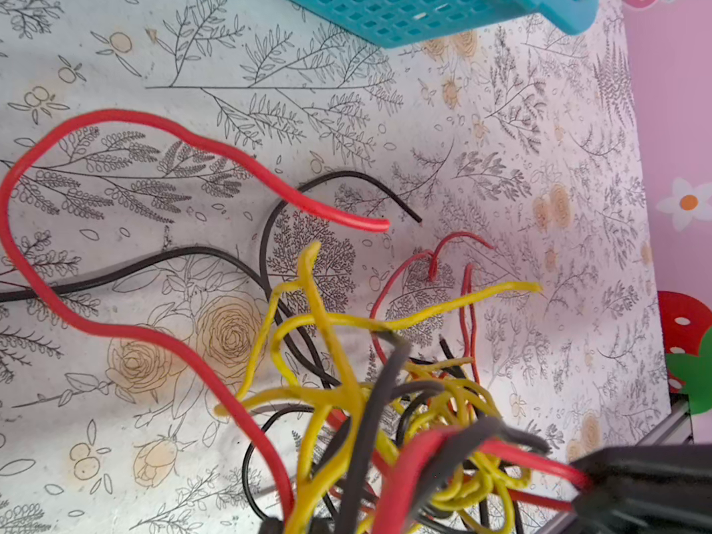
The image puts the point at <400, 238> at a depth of 0.288 m.
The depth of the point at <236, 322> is 0.202 m.
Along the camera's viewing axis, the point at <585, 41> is 0.529 m out.
